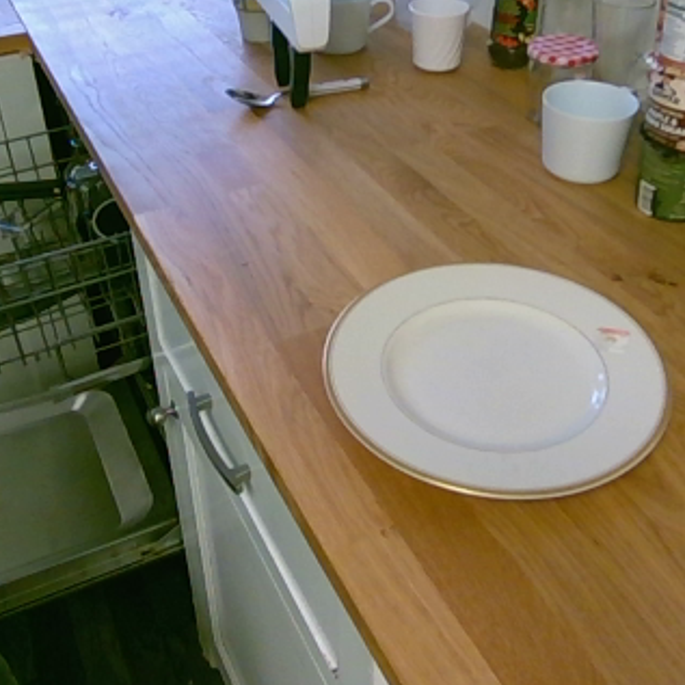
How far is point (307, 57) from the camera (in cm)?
100.1
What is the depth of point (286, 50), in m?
1.094
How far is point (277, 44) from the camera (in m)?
1.085
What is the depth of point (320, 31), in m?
0.945
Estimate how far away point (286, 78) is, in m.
1.116
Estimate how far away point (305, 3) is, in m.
0.927
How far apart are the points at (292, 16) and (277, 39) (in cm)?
15.7
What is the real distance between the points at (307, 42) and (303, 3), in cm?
4.4
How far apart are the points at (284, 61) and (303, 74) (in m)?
0.096
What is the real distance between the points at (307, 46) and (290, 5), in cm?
5.1
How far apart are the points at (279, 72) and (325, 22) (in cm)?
18.0
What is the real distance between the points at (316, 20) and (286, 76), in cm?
18.6
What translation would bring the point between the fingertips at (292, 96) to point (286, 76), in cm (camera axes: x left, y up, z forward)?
1.1, 3.0, 2.6
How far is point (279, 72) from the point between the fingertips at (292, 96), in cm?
4.4
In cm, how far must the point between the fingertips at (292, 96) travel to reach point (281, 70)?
4.5
